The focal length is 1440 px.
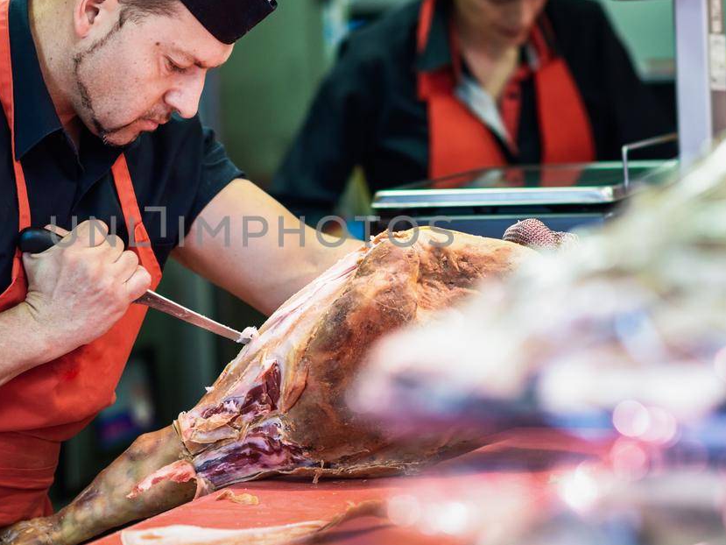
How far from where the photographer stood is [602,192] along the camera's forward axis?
2.36 m

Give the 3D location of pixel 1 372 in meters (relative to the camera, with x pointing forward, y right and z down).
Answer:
(2.03, -0.51, 0.14)

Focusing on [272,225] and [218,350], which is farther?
[218,350]

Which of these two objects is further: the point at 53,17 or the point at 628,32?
the point at 628,32

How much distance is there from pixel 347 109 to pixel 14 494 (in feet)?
5.76

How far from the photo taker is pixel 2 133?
2.16 metres

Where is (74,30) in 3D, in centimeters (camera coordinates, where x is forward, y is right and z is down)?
(215, -44, -37)

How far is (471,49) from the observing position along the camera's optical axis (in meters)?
3.74

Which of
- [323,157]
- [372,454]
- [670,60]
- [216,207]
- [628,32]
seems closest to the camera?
[372,454]

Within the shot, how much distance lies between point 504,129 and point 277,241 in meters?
1.29

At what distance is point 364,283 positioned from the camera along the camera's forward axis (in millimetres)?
1976

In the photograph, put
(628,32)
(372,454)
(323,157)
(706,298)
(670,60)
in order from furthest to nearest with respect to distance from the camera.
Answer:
(628,32)
(670,60)
(323,157)
(372,454)
(706,298)

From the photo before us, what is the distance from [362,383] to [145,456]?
1.22ft

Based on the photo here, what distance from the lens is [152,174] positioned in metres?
2.42

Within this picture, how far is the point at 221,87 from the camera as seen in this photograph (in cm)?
493

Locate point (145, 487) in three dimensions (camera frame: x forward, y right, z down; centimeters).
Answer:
(195, -29, 29)

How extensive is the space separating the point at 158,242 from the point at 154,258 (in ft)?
0.24

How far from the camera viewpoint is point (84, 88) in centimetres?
215

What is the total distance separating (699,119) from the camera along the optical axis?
97.7 inches

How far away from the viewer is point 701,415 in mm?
1054

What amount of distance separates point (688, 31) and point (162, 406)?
127 inches

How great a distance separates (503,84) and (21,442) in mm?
1948

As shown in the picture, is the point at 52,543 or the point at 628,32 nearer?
the point at 52,543
